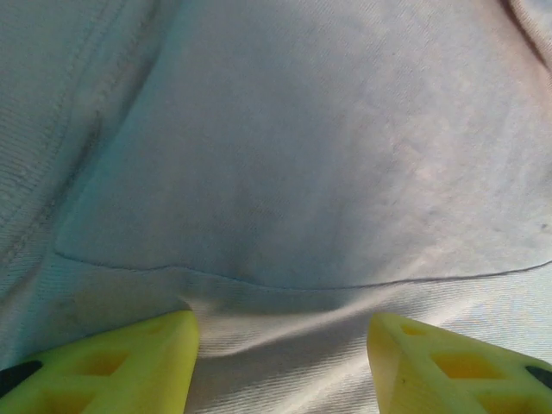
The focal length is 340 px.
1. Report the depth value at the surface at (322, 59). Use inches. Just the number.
3.7
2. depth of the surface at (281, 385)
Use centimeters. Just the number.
10.7
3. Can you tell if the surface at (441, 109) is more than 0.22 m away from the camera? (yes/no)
no
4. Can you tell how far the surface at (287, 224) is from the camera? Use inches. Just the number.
3.9
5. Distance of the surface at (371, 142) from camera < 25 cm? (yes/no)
yes
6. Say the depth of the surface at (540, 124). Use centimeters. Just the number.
13.2
